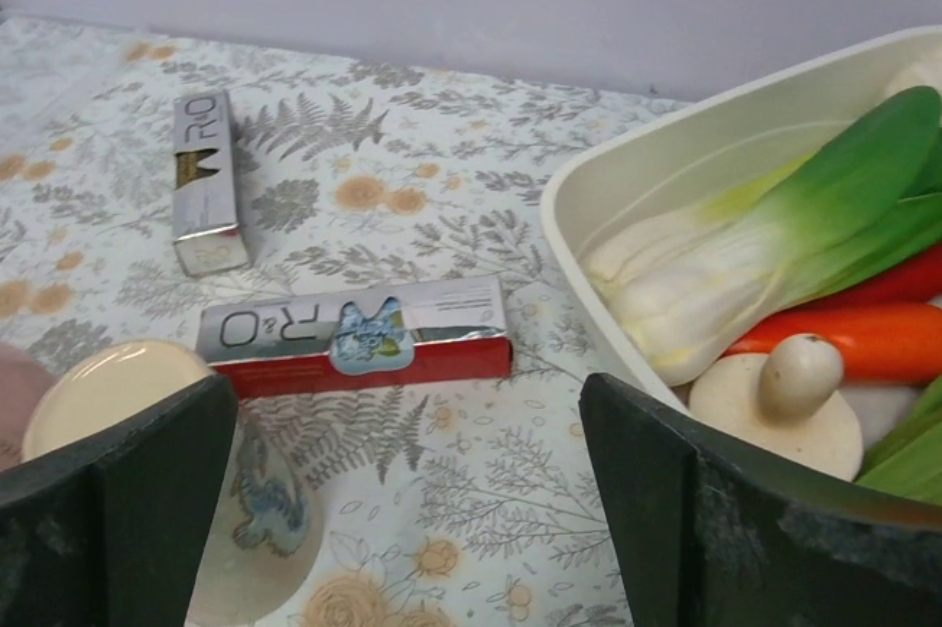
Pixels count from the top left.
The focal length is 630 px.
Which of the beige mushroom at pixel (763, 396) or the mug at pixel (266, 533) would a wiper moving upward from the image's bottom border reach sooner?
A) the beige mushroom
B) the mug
B
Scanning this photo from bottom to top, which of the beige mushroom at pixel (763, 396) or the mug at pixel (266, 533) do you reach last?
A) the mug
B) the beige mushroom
B
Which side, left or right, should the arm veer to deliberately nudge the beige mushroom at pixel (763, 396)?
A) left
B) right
B
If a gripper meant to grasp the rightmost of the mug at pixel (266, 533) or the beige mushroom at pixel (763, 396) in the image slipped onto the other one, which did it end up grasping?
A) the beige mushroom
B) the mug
B
